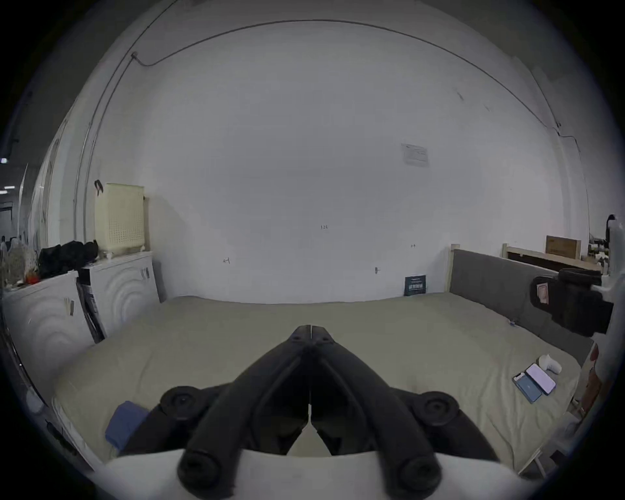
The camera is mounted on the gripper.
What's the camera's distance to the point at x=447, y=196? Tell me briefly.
Estimated at 1110mm.

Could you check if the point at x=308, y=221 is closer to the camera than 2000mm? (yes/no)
yes

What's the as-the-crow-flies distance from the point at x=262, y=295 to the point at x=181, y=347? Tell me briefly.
Roughly 649mm in a straight line.

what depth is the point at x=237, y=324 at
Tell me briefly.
819mm, roughly.

